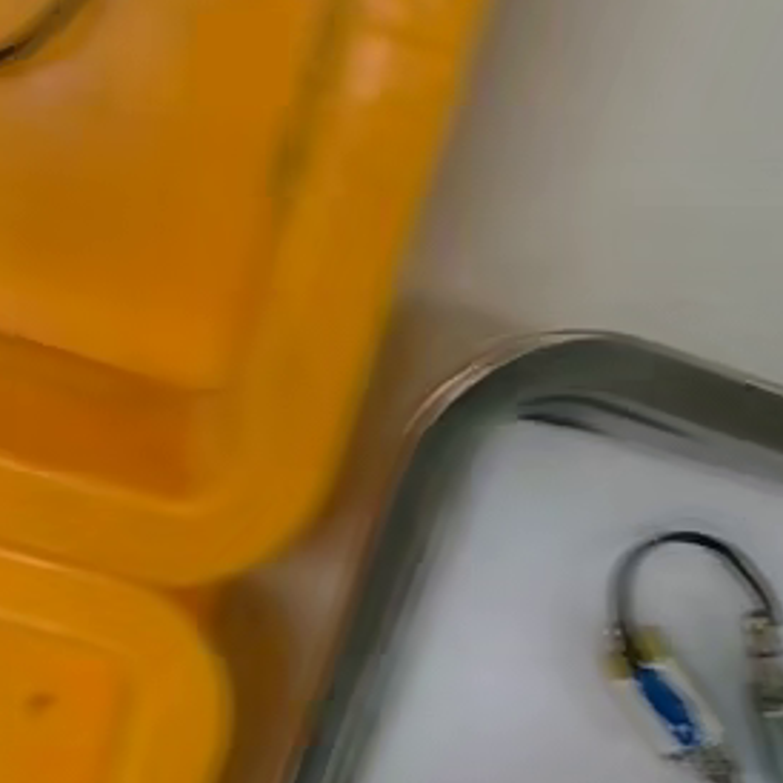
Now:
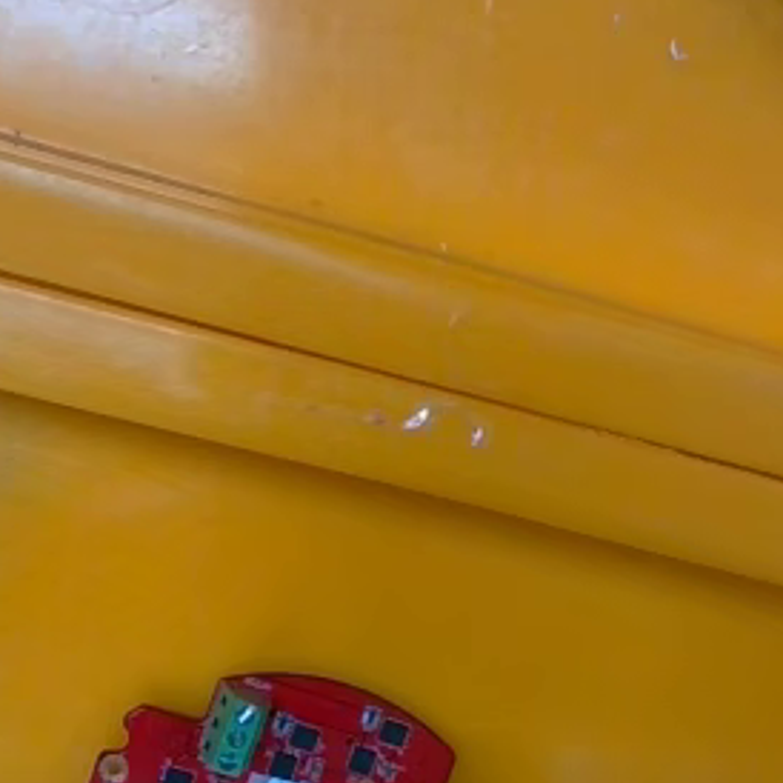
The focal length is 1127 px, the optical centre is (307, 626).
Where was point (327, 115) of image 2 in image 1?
out of view
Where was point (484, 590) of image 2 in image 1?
out of view
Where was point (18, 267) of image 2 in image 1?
out of view
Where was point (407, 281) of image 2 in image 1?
out of view
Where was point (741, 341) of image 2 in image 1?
out of view
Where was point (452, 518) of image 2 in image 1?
out of view
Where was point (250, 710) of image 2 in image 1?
out of view
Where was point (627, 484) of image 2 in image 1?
out of view
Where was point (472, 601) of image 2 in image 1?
out of view
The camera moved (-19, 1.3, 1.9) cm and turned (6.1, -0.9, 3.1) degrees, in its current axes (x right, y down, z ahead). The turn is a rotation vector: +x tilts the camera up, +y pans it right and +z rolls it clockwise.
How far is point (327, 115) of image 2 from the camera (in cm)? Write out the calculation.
In image 1: out of view, so can't triangulate
Depth by eye ≈ 20.8 cm
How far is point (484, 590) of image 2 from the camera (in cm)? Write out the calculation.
In image 1: out of view, so can't triangulate
Depth by eye ≈ 23.7 cm
